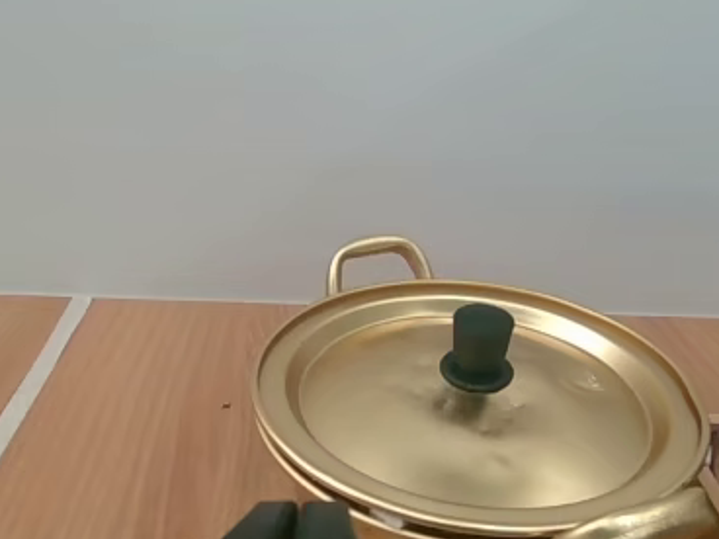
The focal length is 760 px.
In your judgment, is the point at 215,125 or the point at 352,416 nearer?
the point at 352,416

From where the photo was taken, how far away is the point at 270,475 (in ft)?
1.130

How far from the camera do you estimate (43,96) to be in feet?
1.452

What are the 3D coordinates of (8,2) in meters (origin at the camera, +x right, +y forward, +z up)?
(-0.185, 0.421, 0.140)

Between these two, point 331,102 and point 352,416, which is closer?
point 352,416

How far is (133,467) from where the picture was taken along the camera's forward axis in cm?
34.5

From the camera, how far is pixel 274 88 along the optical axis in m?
0.442

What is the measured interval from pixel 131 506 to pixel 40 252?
0.732ft

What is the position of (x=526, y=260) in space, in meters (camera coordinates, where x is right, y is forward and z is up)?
(0.108, 0.492, 0.005)

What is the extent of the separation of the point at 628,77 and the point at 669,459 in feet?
0.864

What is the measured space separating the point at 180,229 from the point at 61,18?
5.19 inches

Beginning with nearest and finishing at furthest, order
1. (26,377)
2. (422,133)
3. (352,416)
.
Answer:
1. (352,416)
2. (26,377)
3. (422,133)

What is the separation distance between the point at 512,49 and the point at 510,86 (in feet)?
0.067

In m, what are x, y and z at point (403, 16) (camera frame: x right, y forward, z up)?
(0.024, 0.425, 0.136)

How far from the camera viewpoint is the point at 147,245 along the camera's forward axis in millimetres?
484

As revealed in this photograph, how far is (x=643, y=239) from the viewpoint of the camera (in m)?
0.485

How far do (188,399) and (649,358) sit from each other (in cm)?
22.9

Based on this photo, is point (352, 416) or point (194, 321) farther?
point (194, 321)

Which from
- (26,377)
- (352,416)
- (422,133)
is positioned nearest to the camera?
(352,416)

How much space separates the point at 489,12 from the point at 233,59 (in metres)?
0.142

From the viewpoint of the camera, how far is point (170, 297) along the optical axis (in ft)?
1.636

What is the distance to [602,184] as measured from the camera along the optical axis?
469 millimetres

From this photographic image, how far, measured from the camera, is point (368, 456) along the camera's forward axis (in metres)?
0.250
